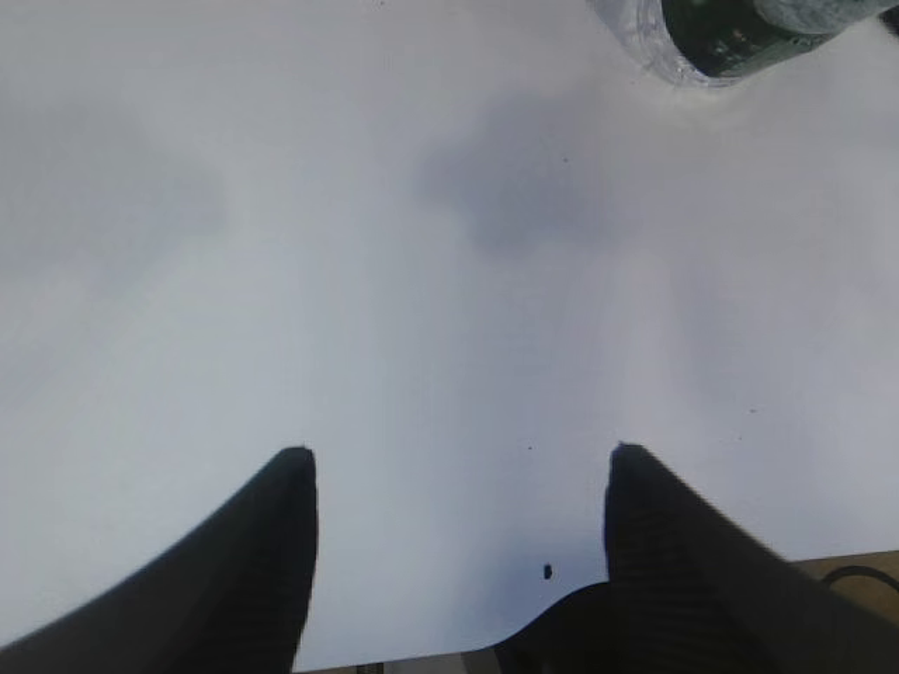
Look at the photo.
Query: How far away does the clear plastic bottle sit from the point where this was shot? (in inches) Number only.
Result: 10.0
